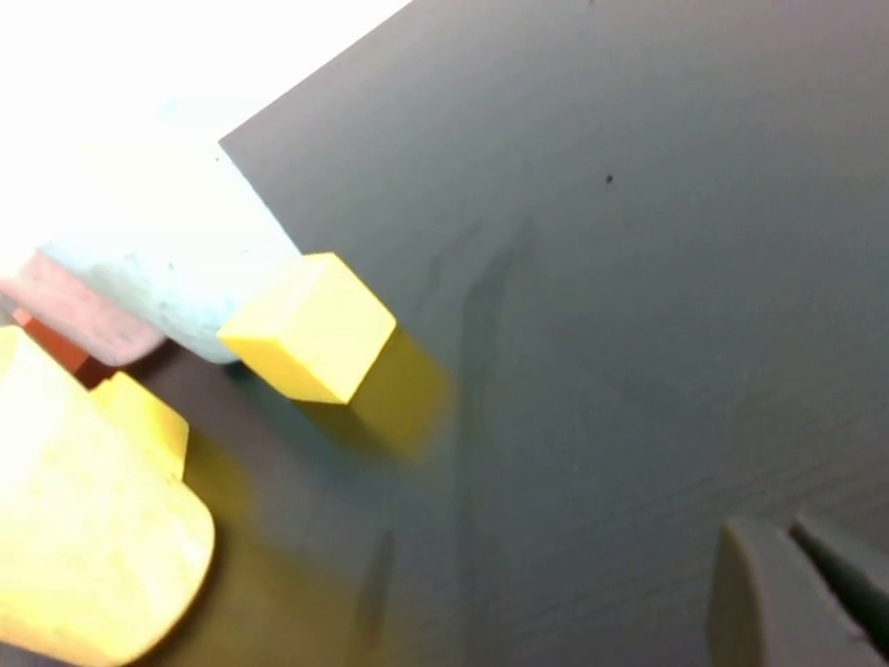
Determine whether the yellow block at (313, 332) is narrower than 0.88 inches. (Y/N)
N
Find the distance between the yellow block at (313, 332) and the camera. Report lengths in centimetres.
23.2 centimetres
